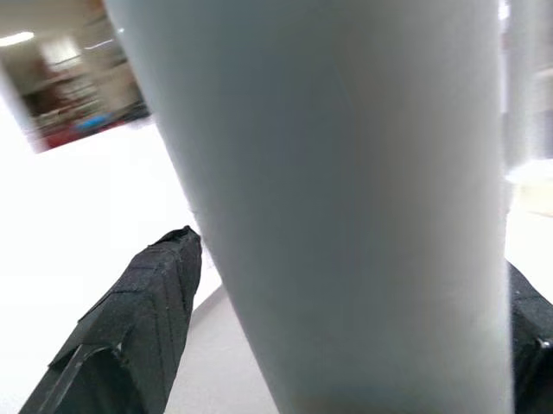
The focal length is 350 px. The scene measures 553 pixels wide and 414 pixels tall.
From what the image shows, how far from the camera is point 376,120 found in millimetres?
45

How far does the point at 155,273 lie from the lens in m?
0.075

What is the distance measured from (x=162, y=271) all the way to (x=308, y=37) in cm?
5.7

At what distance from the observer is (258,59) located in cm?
4.4

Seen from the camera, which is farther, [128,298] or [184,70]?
[128,298]

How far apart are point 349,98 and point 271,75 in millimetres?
10

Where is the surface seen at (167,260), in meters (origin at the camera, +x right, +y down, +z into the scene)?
(-0.026, 0.014, 0.081)

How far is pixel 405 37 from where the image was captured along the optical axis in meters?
0.044

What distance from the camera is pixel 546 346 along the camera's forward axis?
0.061 m

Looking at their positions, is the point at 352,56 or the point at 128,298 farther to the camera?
the point at 128,298

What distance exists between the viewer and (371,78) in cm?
4.4

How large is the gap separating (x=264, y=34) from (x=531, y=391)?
0.262ft

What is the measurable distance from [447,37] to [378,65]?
10mm

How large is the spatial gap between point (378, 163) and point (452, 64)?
0.053 feet

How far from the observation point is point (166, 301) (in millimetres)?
74

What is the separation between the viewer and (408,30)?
0.044m

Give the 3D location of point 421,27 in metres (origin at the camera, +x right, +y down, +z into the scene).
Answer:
(0.018, -0.022, 0.044)

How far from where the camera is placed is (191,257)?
0.093 metres

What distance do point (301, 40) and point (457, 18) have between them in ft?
0.068

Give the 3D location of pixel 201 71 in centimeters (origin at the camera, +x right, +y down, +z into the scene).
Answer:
(-1.0, -1.8, 4.7)
